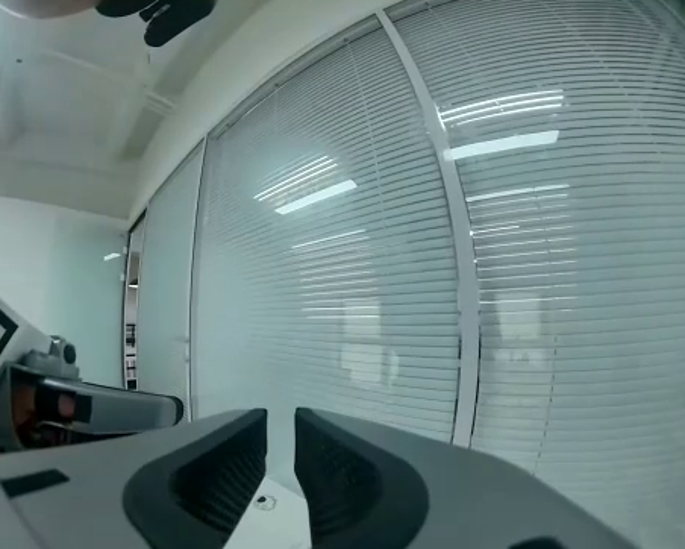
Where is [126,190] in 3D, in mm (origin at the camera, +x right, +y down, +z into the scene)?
(-2817, -1267, 2184)

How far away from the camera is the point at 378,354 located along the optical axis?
51.0cm

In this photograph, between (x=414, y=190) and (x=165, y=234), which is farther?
(x=165, y=234)

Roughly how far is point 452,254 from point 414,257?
0.260ft

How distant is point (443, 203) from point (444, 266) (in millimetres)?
136

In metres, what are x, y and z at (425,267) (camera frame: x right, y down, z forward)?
(0.177, -0.016, 0.497)

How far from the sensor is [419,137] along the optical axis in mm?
544

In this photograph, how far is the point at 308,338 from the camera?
1.976 feet

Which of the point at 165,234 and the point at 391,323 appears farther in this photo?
the point at 165,234

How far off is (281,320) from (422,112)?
694 millimetres

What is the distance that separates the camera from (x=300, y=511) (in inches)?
16.73

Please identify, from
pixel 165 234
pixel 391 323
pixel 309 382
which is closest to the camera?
pixel 391 323

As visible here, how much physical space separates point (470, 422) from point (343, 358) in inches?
12.23

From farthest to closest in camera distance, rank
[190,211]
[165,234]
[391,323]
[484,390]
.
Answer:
1. [165,234]
2. [190,211]
3. [391,323]
4. [484,390]

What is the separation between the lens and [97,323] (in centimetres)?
170.4

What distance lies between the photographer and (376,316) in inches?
20.82

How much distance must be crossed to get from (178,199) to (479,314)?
1636 millimetres

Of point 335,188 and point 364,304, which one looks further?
point 335,188

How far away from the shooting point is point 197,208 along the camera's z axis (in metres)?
1.028

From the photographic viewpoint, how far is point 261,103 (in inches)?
35.99

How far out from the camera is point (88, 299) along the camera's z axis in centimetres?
166.1

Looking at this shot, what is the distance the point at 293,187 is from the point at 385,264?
40.9 cm

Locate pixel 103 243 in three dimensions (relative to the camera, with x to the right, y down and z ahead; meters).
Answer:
(-2.880, -0.495, 1.885)
